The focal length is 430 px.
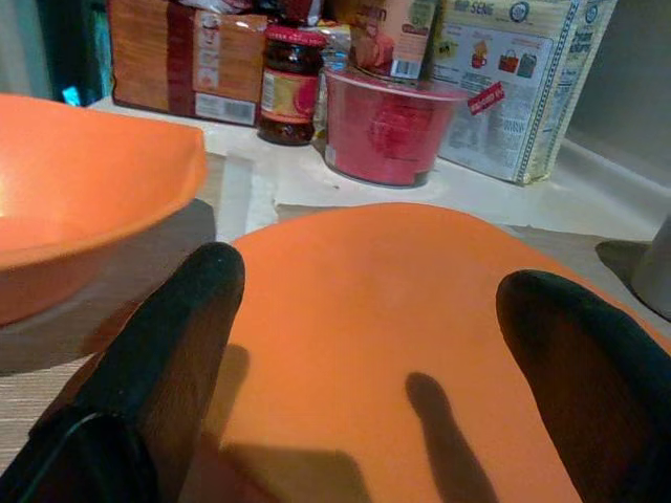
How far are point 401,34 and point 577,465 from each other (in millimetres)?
370

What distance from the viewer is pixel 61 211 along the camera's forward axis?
219 mm

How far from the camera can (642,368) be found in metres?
0.063

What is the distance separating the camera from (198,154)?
0.201 m

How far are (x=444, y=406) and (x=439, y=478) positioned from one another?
3.1 cm

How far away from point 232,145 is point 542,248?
29.6 cm

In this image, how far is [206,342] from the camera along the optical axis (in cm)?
7.6

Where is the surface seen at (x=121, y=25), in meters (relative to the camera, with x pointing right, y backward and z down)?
(-0.228, -0.429, -0.231)

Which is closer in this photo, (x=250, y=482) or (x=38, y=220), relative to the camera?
(x=250, y=482)

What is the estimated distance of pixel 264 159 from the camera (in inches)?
15.60

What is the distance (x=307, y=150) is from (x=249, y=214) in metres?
0.179

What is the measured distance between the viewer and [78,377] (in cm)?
15.0

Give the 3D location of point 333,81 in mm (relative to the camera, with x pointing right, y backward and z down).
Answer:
(-7, -358, -144)

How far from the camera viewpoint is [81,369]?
15.2 cm

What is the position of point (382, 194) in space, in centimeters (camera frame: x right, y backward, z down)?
(3.5, -37.1, -4.9)

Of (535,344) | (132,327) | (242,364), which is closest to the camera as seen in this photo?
(132,327)

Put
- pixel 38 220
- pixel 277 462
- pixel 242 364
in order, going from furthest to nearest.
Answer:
pixel 38 220, pixel 242 364, pixel 277 462

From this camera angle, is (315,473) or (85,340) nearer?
(315,473)

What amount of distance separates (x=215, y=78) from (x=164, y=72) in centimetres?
5.5

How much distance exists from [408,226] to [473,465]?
0.569ft

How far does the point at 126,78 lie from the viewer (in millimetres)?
454

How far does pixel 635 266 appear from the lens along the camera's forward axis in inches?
12.16

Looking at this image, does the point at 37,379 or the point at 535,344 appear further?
the point at 37,379
